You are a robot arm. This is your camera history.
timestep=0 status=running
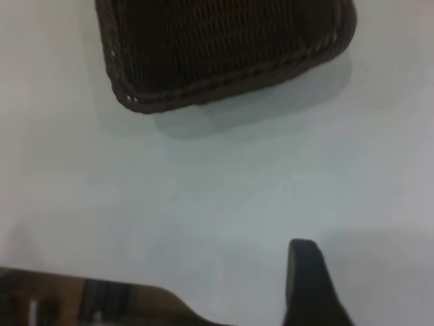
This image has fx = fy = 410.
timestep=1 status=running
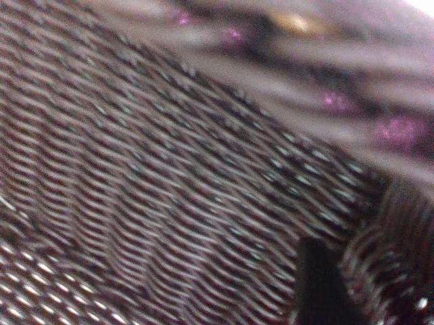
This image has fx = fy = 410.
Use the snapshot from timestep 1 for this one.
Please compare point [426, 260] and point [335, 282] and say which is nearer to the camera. Pretty sure it's point [335, 282].
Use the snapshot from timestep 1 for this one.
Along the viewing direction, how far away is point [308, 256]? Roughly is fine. I'd say 0.11 meters.
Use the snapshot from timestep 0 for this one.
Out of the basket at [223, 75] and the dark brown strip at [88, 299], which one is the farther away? The dark brown strip is the farther one.
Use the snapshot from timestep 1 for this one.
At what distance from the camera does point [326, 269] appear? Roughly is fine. Maybe 0.10 meters.
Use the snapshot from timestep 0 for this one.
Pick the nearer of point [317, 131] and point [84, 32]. Point [317, 131] sits closer.
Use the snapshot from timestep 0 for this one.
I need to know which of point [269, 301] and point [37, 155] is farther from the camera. It would be point [37, 155].
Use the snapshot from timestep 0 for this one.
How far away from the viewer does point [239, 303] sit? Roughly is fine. 0.38 meters, roughly.
